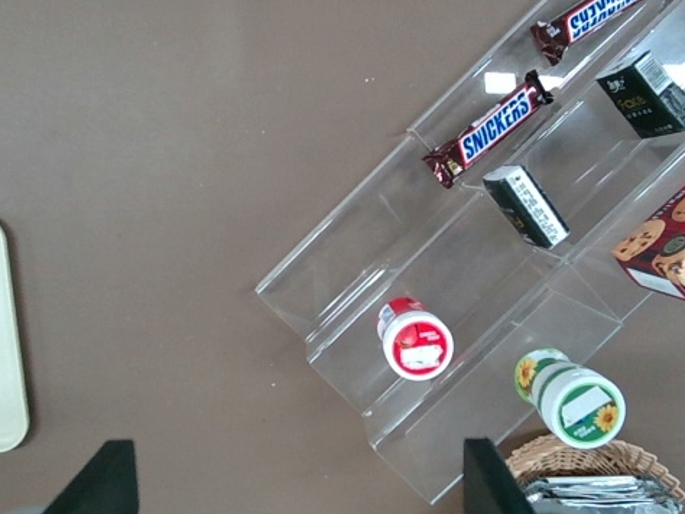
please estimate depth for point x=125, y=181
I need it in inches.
23.4 in
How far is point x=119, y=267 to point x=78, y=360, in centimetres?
11.1 cm
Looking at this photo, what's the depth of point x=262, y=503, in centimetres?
64.9 cm
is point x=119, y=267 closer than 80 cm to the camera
yes
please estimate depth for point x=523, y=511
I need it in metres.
0.109 m
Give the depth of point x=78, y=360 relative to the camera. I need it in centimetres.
61.9 cm
